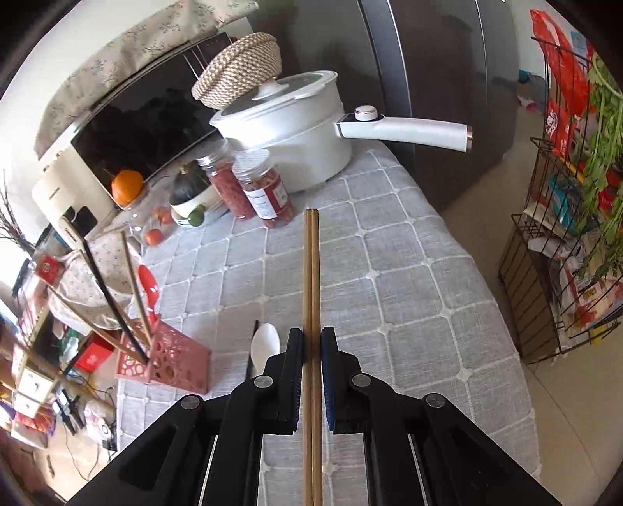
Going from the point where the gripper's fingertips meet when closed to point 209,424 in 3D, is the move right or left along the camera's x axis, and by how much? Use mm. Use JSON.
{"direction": "left", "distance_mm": 35}

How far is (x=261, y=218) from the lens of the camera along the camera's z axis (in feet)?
1.228

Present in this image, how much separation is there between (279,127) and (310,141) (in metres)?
0.055

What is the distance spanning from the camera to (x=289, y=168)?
353 mm

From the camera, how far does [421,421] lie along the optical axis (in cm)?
6.2

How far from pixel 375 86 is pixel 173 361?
58.7 centimetres

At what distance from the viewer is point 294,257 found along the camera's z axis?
13.19 inches

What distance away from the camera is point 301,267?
1.058 ft

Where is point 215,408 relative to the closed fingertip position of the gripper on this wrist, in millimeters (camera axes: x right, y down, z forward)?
(-35, 10, -61)

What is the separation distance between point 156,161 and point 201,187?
20.6 centimetres

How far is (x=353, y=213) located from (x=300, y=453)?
0.320m

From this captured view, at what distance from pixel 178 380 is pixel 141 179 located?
16.72 inches

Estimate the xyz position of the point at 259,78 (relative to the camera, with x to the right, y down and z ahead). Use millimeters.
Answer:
(-84, -303, 275)

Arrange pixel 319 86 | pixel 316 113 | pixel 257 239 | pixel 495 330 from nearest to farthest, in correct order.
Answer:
pixel 495 330 < pixel 319 86 < pixel 316 113 < pixel 257 239

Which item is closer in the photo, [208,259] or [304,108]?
[304,108]

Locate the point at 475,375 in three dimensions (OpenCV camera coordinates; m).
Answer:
(0.159, 0.100, 0.180)

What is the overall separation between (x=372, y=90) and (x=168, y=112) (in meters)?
0.464

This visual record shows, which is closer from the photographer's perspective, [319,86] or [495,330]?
[495,330]

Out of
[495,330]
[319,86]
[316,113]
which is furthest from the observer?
[316,113]

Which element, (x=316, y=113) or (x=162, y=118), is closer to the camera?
(x=316, y=113)

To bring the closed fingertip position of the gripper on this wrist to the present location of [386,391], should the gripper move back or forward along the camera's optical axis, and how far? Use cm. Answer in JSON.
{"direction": "back", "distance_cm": 5.9}

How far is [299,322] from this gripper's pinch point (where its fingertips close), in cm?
15.1

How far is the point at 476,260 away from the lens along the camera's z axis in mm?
552

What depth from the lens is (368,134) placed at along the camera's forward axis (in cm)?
31.4

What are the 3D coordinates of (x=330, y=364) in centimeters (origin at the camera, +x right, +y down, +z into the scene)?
(0.7, 3.6, 9.0)

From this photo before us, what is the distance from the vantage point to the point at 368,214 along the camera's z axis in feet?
1.106

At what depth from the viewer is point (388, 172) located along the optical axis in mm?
374
